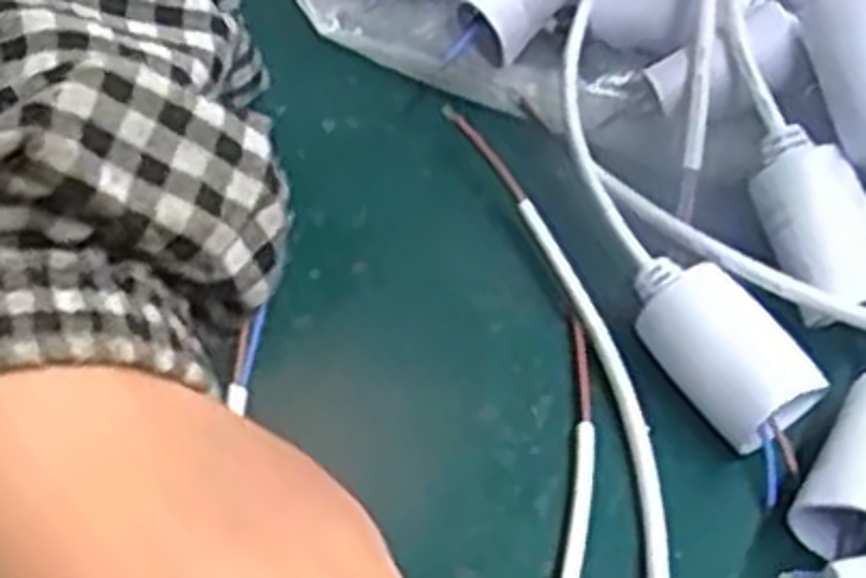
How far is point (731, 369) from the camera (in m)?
0.323
